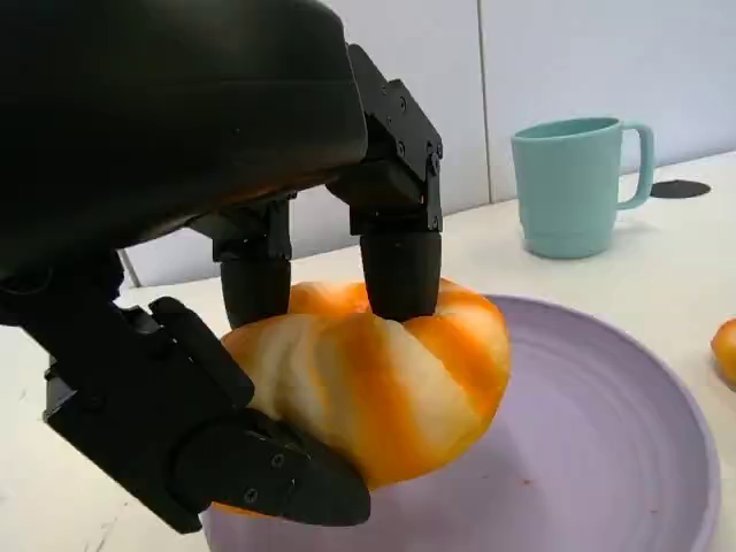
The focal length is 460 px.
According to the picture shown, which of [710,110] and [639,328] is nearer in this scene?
[639,328]

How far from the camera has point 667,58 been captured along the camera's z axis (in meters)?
0.47

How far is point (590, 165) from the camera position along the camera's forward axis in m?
0.32

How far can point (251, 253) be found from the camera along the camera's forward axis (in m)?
0.15

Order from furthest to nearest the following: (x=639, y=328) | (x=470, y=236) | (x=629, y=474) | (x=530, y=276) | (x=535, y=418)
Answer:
(x=470, y=236) → (x=530, y=276) → (x=639, y=328) → (x=535, y=418) → (x=629, y=474)

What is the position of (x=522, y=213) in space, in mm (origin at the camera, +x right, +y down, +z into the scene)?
(123, -54, 374)

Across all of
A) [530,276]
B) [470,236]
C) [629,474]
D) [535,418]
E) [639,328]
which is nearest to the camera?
[629,474]

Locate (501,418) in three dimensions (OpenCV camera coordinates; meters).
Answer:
(0.061, 0.068, 0.218)

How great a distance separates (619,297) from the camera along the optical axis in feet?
0.99

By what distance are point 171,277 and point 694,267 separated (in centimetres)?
47.6

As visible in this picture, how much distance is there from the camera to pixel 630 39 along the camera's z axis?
0.46m

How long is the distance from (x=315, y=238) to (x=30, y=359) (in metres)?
0.28

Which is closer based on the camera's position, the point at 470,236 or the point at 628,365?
the point at 628,365

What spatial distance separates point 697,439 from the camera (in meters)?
0.16

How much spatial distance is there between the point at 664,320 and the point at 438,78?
30.7cm

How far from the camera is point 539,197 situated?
1.139 feet

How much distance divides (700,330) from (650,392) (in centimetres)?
9.6

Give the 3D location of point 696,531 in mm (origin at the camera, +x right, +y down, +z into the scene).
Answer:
(96, 76, 134)

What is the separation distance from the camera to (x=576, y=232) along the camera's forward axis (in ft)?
1.15

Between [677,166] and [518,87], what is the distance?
0.22 m

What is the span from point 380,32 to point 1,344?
45.2 cm

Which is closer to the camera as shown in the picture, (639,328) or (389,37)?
(639,328)

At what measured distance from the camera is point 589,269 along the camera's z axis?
344mm
